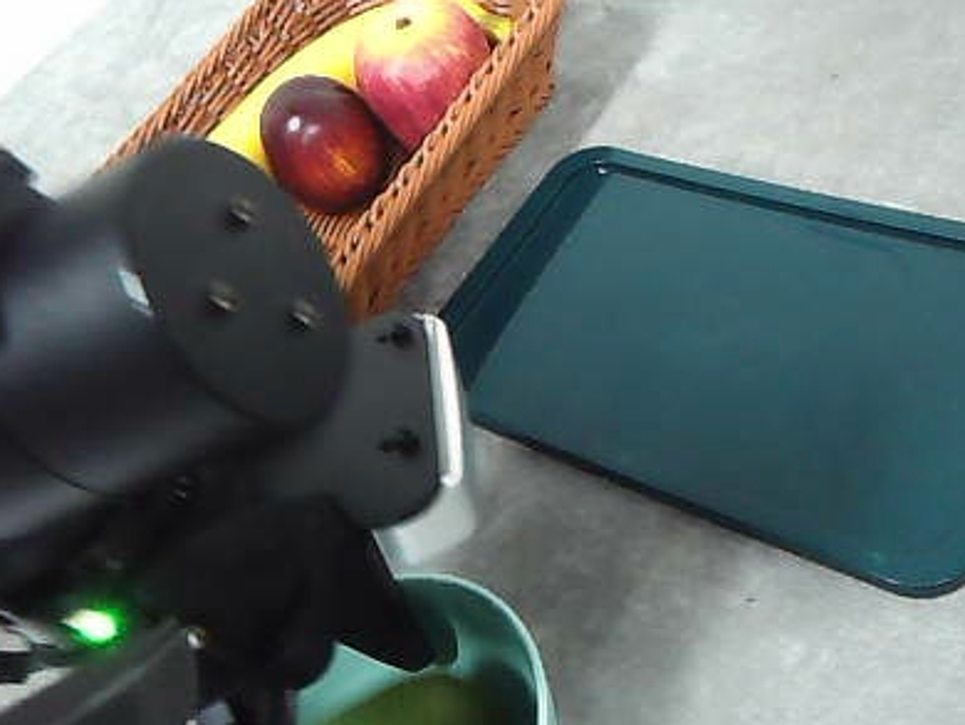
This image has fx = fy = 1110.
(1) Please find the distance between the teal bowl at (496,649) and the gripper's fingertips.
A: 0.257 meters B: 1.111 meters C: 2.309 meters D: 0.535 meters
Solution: A
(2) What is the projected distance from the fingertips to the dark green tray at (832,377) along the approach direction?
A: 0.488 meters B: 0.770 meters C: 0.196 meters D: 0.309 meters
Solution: D
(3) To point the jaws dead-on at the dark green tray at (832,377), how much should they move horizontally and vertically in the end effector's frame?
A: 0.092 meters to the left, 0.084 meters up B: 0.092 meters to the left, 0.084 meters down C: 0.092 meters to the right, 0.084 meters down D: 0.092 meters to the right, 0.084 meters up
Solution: C
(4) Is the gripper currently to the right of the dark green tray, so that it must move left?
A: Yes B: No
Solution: B
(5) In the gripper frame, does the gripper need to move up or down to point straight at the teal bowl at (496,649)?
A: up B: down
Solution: B
